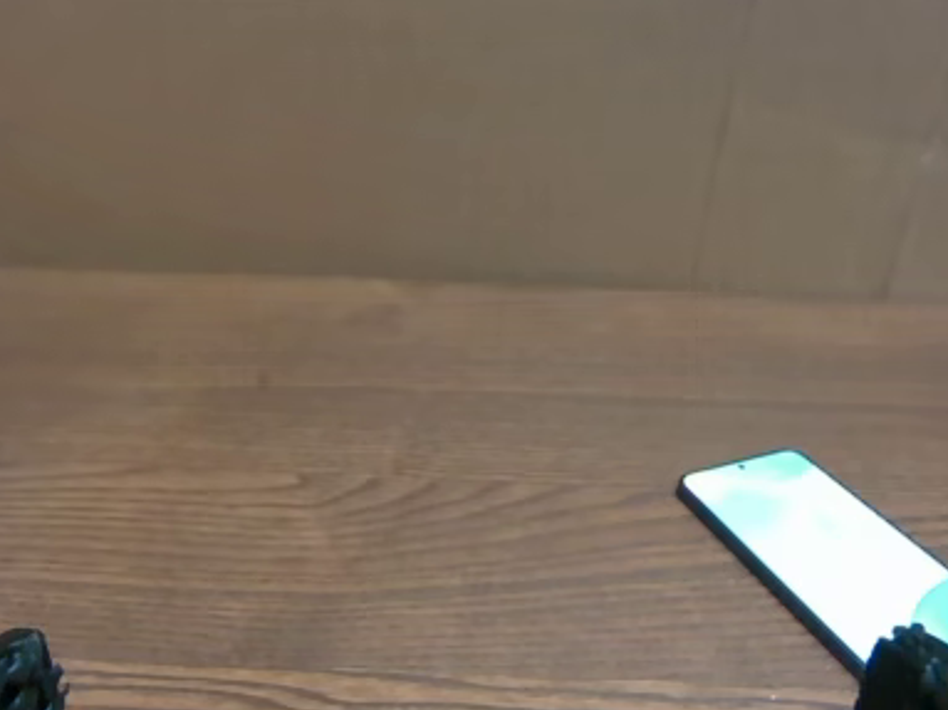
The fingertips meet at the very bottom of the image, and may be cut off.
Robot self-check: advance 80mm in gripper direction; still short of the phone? Yes.
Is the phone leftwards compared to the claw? No.
